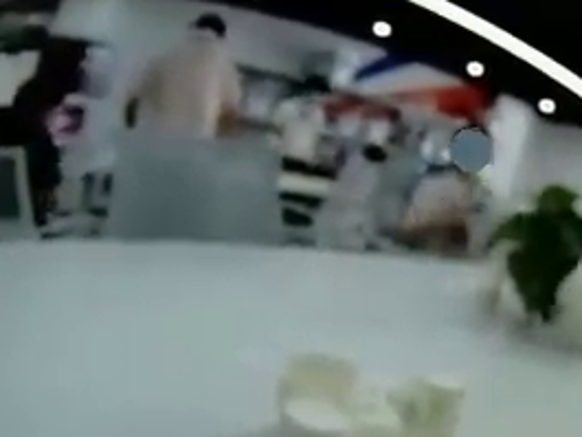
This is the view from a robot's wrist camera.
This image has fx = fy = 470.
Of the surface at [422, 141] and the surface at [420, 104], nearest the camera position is the surface at [422, 141].
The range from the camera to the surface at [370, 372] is 0.6 metres.
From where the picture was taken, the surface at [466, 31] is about 5.6 metres away.
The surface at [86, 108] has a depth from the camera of 2.9 metres.
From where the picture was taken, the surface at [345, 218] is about 2.6 metres away.
